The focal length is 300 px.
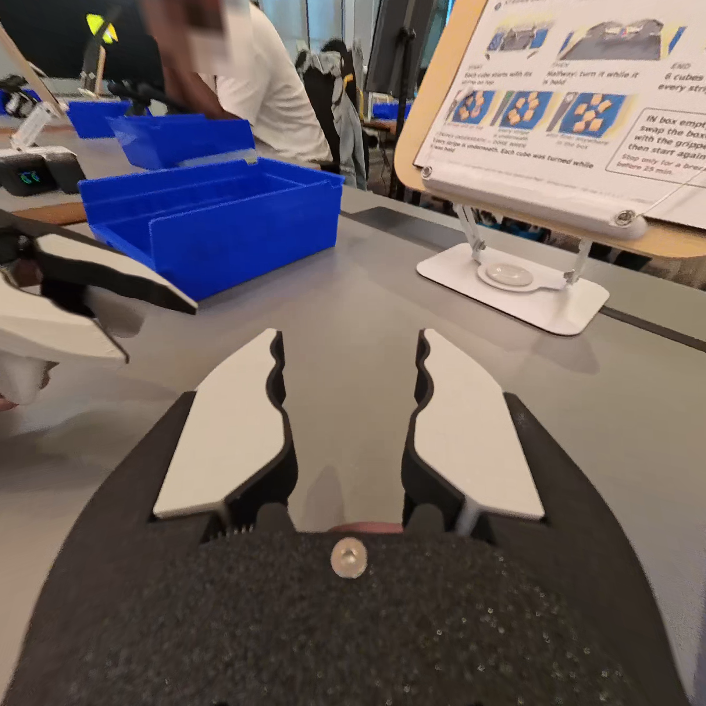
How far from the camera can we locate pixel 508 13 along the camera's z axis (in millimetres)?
295

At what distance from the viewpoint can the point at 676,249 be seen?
0.23 m

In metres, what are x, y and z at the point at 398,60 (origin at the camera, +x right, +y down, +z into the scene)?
(0.152, -0.971, 0.984)

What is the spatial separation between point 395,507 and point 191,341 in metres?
0.26

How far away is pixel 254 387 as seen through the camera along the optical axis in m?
0.09

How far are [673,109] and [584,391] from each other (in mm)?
227

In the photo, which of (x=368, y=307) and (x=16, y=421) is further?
(x=368, y=307)

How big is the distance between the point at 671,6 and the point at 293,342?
0.41m

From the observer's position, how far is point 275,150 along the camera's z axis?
1.20m

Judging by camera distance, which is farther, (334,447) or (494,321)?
(494,321)

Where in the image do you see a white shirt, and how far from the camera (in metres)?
(275, 95), 1.082 metres

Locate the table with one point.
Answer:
(382,305)

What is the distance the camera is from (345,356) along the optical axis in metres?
0.30

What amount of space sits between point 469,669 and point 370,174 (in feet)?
14.21

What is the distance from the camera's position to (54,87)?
8.835ft

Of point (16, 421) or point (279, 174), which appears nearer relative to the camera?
point (16, 421)

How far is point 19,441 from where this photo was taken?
21.9 cm

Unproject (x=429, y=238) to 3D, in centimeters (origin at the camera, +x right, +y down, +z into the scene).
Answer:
(14.0, -20.9, 54.2)

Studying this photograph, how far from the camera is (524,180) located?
284 millimetres
